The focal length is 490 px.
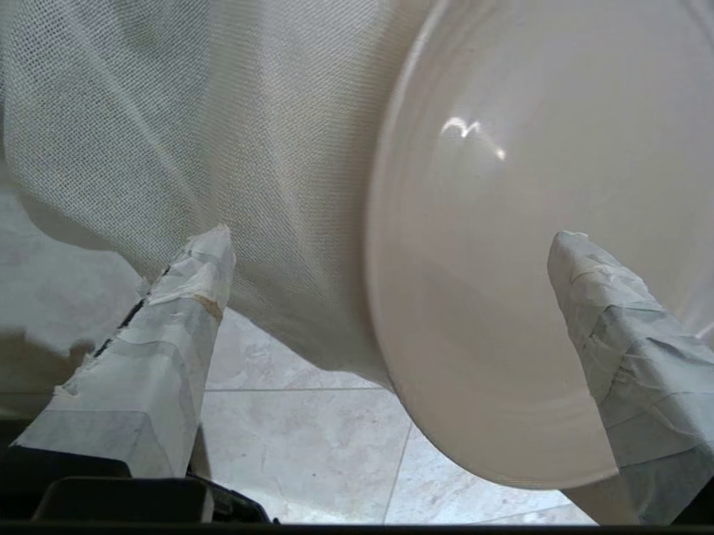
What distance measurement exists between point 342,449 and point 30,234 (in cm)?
56.6

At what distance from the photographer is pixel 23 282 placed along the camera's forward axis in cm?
54.0

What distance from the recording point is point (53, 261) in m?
0.547

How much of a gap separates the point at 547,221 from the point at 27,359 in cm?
61.9

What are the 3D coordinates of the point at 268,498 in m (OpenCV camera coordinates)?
(-0.148, 0.386, 0.800)

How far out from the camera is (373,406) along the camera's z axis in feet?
2.664

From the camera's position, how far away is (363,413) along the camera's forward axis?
31.85 inches

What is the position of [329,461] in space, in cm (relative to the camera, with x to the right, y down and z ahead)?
(-4.8, 33.3, 82.3)

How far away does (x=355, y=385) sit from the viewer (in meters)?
0.770

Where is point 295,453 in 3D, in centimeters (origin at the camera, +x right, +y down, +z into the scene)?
(-10.1, 30.6, 78.7)

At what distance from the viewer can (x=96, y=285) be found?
0.575 m

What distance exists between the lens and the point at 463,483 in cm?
98.5

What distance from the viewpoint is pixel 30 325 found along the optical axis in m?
0.557

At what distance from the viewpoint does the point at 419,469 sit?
91.6cm

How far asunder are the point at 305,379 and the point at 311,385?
0.055ft
